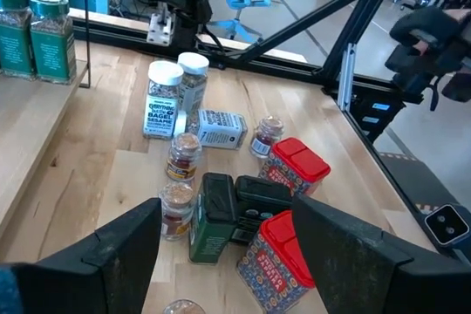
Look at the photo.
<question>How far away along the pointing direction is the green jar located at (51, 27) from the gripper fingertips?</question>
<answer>Approx. 28.5 centimetres.</answer>
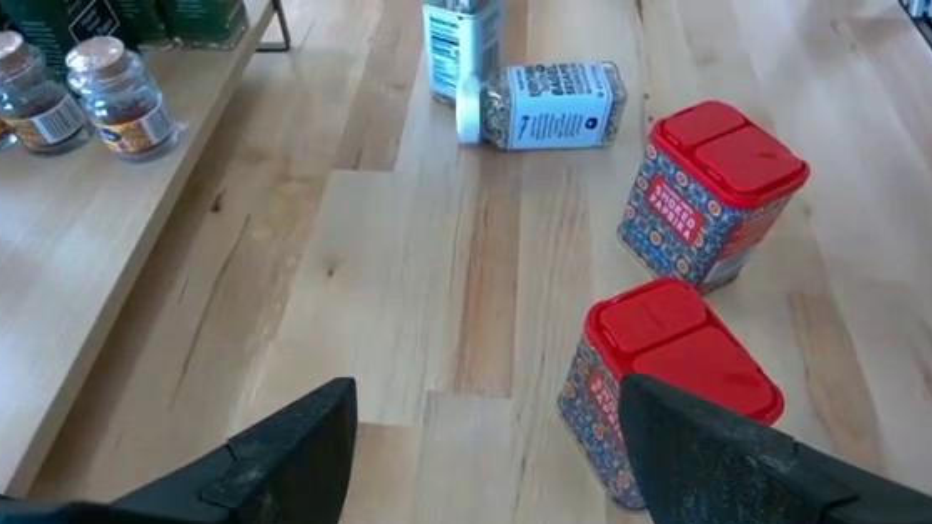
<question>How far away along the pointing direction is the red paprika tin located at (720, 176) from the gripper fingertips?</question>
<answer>Approx. 15.7 centimetres.</answer>
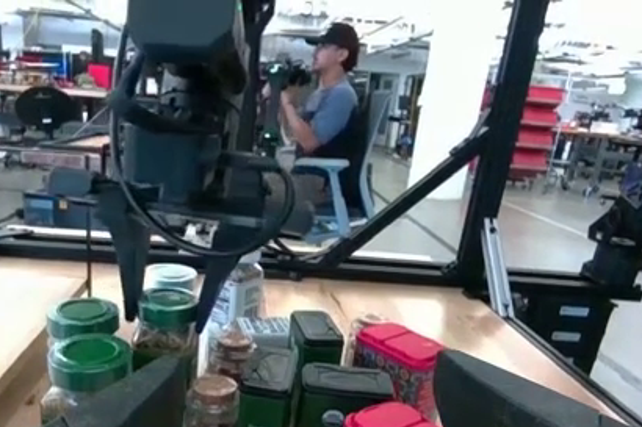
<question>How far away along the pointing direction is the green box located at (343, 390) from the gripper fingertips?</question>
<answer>Approx. 17.6 centimetres.</answer>
